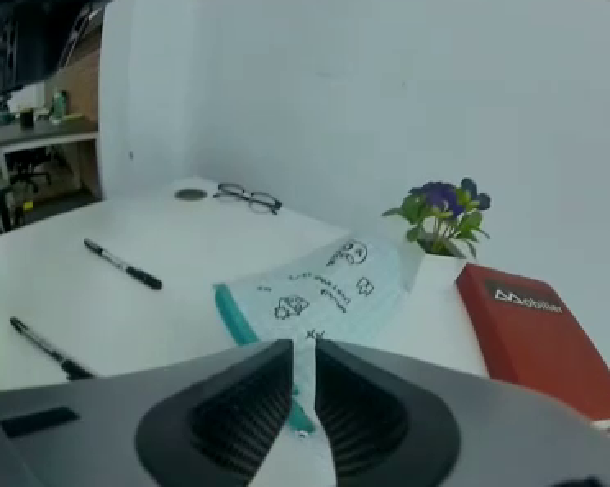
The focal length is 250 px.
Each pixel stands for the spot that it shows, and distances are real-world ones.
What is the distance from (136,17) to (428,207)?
37.36 inches

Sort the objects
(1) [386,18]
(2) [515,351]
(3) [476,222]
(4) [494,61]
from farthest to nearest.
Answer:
1. (1) [386,18]
2. (4) [494,61]
3. (3) [476,222]
4. (2) [515,351]

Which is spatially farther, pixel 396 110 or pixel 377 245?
pixel 396 110

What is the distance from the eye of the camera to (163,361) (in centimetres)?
18.4

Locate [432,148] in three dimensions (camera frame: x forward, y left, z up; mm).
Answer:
(421, -243, 176)

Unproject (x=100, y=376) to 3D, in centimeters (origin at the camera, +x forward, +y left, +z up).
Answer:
(15.5, 16.1, -11.1)

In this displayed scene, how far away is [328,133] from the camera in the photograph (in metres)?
0.517

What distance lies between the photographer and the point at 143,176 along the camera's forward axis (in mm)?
782

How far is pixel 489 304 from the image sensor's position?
26.0 centimetres

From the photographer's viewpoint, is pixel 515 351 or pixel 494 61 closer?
pixel 515 351

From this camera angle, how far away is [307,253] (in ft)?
1.183

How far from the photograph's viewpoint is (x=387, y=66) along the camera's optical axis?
1.311 ft

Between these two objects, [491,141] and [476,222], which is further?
[491,141]

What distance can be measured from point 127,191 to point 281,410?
0.985 metres

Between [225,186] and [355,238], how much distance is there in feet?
1.153

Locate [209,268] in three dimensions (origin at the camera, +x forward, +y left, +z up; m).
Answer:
(0.297, 0.119, -0.032)

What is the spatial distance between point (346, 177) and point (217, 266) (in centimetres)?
35.4

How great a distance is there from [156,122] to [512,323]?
1035 mm

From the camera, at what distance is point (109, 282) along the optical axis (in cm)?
23.7

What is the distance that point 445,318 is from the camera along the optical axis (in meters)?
0.280

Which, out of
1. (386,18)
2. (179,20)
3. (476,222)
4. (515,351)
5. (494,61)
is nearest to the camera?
(515,351)

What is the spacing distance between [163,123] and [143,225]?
0.614 metres

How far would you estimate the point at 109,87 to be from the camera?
2.217 ft
